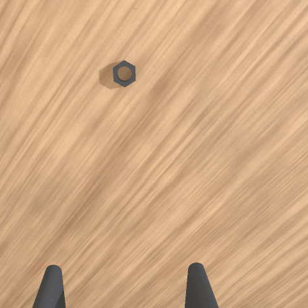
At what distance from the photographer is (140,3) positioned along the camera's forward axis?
15.3 cm

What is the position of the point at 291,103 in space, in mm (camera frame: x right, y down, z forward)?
(83, -31, 180)

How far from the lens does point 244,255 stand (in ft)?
0.730

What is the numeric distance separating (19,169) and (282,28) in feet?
0.602

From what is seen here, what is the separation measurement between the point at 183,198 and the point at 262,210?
0.189ft

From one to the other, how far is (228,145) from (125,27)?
0.319ft

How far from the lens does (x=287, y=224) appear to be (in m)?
0.214

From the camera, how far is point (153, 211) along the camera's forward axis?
7.98 inches

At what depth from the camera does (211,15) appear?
158mm

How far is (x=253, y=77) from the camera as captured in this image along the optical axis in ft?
0.566

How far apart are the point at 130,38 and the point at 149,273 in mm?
174

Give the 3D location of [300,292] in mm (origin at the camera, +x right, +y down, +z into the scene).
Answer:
(119, 113, 240)

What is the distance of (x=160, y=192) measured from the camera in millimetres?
197

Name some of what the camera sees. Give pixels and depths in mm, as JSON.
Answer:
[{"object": "nut", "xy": [118, 79], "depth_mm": 160}]

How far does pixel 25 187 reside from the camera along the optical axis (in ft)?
0.620
